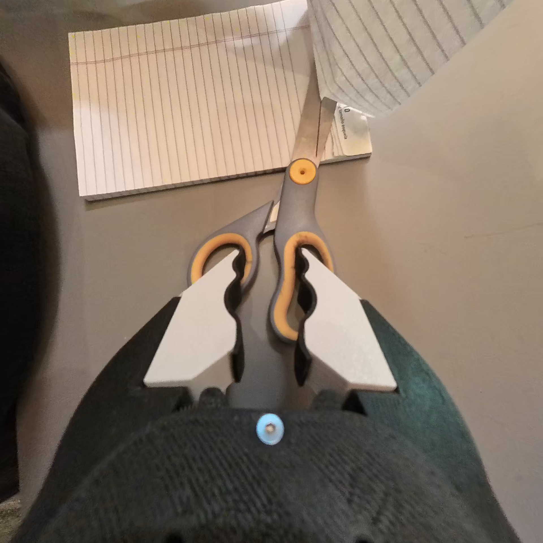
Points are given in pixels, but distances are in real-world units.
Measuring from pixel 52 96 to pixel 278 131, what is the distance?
17.1cm

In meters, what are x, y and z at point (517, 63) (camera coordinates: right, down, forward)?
(0.181, -0.154, 0.168)

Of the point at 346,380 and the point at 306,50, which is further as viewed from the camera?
the point at 306,50

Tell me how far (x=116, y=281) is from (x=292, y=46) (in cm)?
21.4

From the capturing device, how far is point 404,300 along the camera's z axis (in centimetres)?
15.0

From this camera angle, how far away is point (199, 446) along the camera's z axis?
0.155 ft

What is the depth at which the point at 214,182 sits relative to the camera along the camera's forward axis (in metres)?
0.162

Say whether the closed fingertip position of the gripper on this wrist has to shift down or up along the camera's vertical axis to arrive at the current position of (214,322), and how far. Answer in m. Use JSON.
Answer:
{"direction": "down", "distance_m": 0.033}

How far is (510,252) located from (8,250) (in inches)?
12.60

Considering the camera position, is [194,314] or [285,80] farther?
[285,80]

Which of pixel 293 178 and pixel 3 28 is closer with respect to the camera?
pixel 293 178

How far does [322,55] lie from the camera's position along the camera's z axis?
145 millimetres

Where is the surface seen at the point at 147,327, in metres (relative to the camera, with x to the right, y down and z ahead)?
(-0.043, 0.020, 0.080)

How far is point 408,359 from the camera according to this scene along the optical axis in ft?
0.228

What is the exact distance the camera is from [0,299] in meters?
0.133

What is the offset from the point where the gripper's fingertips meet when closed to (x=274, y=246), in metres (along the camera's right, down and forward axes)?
(0.002, -0.003, 0.002)

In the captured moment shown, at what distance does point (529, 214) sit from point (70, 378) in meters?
0.326

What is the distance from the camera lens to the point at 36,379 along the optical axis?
14.9 cm

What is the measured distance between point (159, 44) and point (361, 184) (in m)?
0.184

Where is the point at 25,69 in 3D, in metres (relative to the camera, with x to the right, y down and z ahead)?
(-0.185, -0.152, 0.172)

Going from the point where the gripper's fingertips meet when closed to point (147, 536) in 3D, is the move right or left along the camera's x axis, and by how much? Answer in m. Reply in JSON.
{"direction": "left", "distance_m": 0.020}

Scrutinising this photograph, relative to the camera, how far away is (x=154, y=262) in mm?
156

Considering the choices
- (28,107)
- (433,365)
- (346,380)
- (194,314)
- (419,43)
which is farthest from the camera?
(28,107)

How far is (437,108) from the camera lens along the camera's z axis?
165mm

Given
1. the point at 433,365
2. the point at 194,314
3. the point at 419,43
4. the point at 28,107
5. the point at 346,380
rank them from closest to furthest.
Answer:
the point at 346,380 → the point at 194,314 → the point at 419,43 → the point at 433,365 → the point at 28,107

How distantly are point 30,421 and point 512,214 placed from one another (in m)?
0.347

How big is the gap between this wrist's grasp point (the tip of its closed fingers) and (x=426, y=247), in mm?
105
